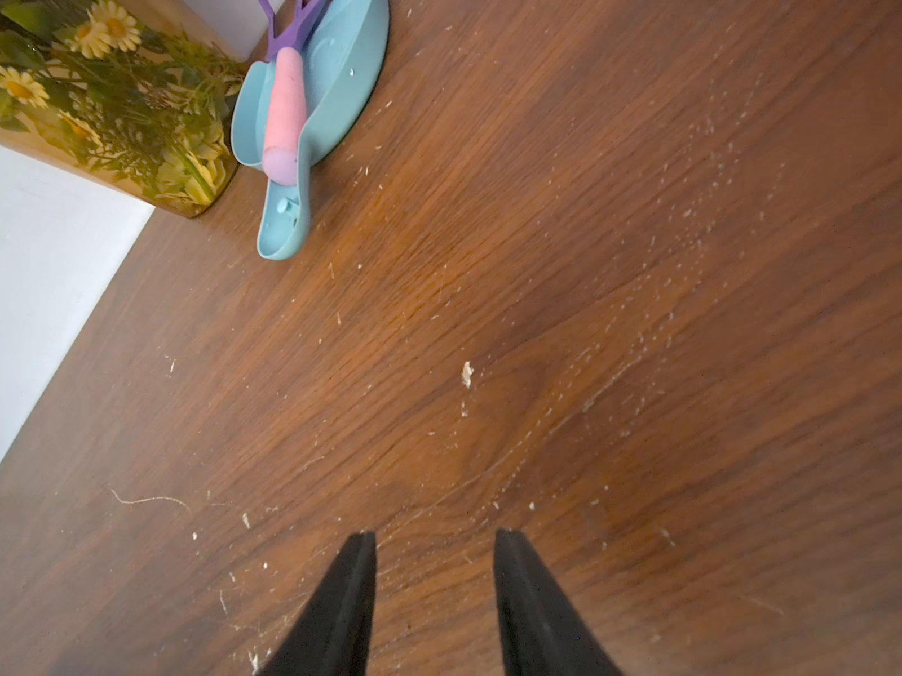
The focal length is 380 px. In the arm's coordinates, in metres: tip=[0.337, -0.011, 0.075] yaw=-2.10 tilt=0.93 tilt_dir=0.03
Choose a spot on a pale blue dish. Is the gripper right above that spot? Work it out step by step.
Pale blue dish: pixel (335, 80)
Going straight down, the gripper lands at: (514, 525)
Gap right in the picture: about -0.086 m
Gap up in the picture: about 0.226 m
Picture right, in the arm's axes = (cos(yaw), sin(yaw)) = (cos(-2.10), sin(-2.10)) = (-0.505, -0.863)
Picture up, in the arm's axes = (-sin(yaw), cos(yaw)) = (0.863, -0.505)
Move = gap right * picture right + gap up * picture up = -0.086 * (-0.505, -0.863) + 0.226 * (0.863, -0.505) = (0.238, -0.040) m
Target = tip + move = (0.337, -0.011) + (0.238, -0.040) = (0.575, -0.051) m
Length of the move = sqrt(0.238^2 + (-0.040)^2) = 0.241 m
Lined up (within 0.02 m)? 0.241 >= 0.02, so no
